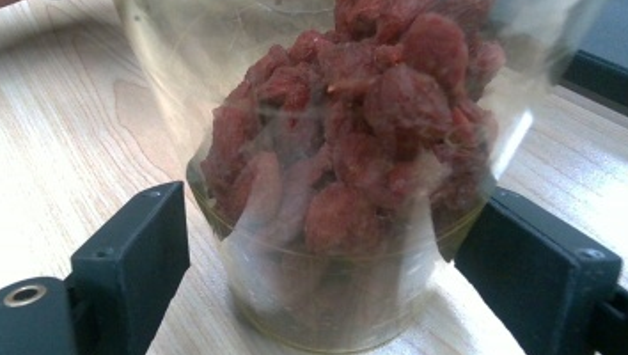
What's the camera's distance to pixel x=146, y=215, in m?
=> 0.081
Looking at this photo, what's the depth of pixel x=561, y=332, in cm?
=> 7.7
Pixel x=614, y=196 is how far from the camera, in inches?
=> 7.3
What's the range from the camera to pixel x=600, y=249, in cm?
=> 7.6
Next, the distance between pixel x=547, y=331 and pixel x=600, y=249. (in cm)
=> 1.9
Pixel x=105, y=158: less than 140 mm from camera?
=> No
